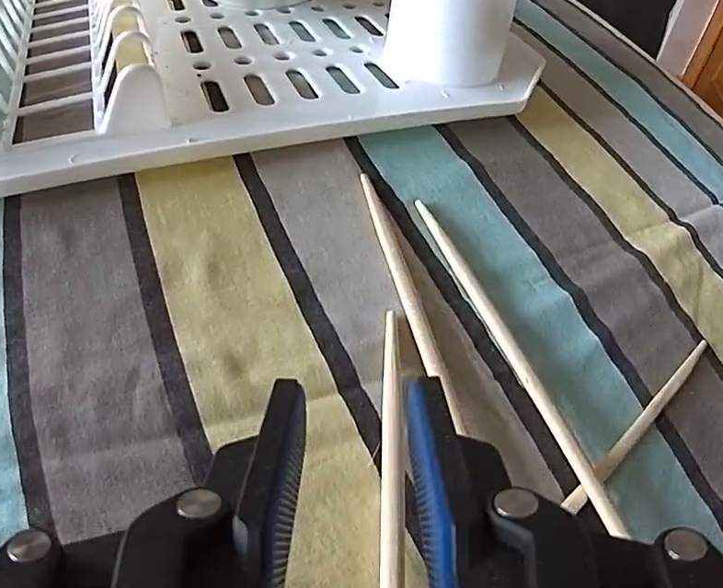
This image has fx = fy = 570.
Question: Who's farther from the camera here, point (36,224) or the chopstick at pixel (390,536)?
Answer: point (36,224)

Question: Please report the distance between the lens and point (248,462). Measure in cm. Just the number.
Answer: 9.2

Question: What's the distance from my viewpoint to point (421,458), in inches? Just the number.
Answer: 3.7

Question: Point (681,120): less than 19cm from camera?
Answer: No

